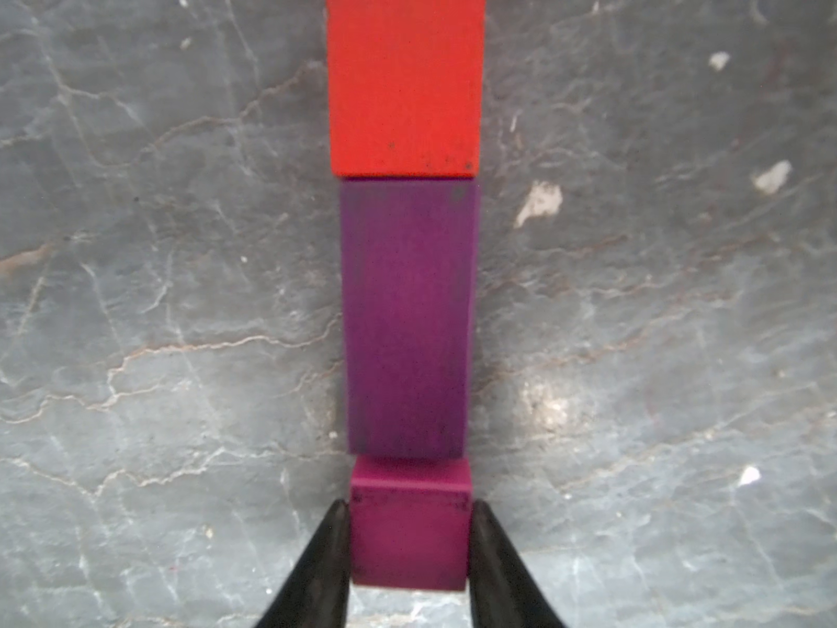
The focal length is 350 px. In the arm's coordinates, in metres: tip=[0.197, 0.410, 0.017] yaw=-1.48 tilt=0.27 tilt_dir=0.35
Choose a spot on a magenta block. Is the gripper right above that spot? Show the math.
Magenta block: pixel (409, 498)
Where the gripper would land: (419, 515)
Error right in the picture: about -0.002 m
Error up in the picture: about 0.014 m
Picture right, in the arm's axes = (cos(yaw), sin(yaw)) = (cos(-1.48), sin(-1.48)) = (0.091, -0.996)
Picture up, in the arm's axes = (-sin(yaw), cos(yaw)) = (0.996, 0.091)
Move = error right * picture right + error up * picture up = -0.002 * (0.091, -0.996) + 0.014 * (0.996, 0.091) = (0.014, 0.003) m
New position = tip + move = (0.197, 0.410) + (0.014, 0.003) = (0.211, 0.413) m
Distance to move = sqrt(0.014^2 + 0.003^2) = 0.014 m
Lined up (within 0.02 m)? 0.014 < 0.02, so yes
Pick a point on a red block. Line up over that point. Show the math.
Red block: pixel (406, 48)
Where the gripper would land: (419, 515)
Error right in the picture: about -0.002 m
Error up in the picture: about 0.101 m
Picture right, in the arm's axes = (cos(yaw), sin(yaw)) = (cos(-1.48), sin(-1.48)) = (0.091, -0.996)
Picture up, in the arm's axes = (-sin(yaw), cos(yaw)) = (0.996, 0.091)
Move = error right * picture right + error up * picture up = -0.002 * (0.091, -0.996) + 0.101 * (0.996, 0.091) = (0.100, 0.011) m
New position = tip + move = (0.197, 0.410) + (0.100, 0.011) = (0.297, 0.421) m
Distance to move = sqrt(0.100^2 + 0.011^2) = 0.101 m
Lined up already (within 0.02 m)? 0.101 >= 0.02, so no
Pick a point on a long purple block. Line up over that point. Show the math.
Long purple block: pixel (409, 223)
Where the gripper would land: (419, 515)
Error right in the picture: about -0.002 m
Error up in the picture: about 0.071 m
Picture right, in the arm's axes = (cos(yaw), sin(yaw)) = (cos(-1.48), sin(-1.48)) = (0.091, -0.996)
Picture up, in the arm's axes = (-sin(yaw), cos(yaw)) = (0.996, 0.091)
Move = error right * picture right + error up * picture up = -0.002 * (0.091, -0.996) + 0.071 * (0.996, 0.091) = (0.071, 0.008) m
New position = tip + move = (0.197, 0.410) + (0.071, 0.008) = (0.268, 0.418) m
Distance to move = sqrt(0.071^2 + 0.008^2) = 0.071 m
Lined up already (within 0.02 m)? 0.071 >= 0.02, so no
